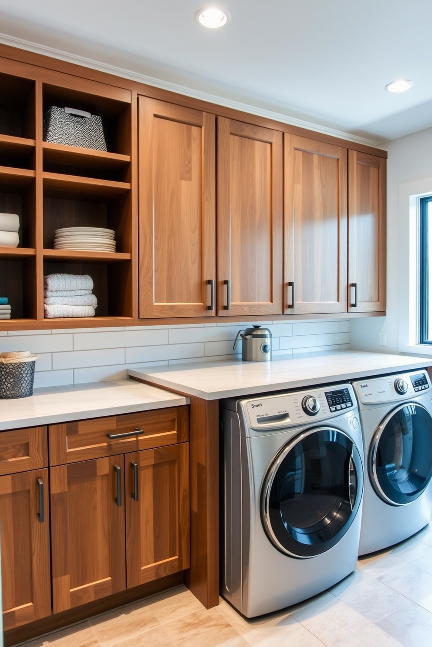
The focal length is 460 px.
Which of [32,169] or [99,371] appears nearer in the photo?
[32,169]

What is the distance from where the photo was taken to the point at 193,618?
6.23ft

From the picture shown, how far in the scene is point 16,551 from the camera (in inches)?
65.4

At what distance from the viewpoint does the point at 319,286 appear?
2844mm

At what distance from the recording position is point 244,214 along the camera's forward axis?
2.50 meters

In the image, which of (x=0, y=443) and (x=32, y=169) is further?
(x=32, y=169)

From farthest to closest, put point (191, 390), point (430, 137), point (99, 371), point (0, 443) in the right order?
point (430, 137)
point (99, 371)
point (191, 390)
point (0, 443)

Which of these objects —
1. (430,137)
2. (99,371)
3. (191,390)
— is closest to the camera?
(191,390)

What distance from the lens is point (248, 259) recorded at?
2531 mm

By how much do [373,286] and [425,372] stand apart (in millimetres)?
751

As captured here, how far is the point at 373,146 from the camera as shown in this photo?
3211mm

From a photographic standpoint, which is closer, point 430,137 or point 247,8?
point 247,8

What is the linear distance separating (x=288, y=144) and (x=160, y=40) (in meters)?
1.00

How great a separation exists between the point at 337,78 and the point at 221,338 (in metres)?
1.54

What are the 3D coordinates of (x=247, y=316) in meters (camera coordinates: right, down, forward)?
(0.18, -0.04, 2.53)

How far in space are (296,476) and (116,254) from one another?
127 centimetres

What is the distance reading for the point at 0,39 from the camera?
1848 mm

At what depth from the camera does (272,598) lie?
1.90 metres

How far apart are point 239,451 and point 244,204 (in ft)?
4.40

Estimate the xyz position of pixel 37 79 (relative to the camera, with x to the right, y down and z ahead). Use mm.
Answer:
(-741, -1012, 1890)

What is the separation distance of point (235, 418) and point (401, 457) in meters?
1.12

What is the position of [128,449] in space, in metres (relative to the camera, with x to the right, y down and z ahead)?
(-0.36, 0.52, 1.89)

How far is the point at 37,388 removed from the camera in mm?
2217
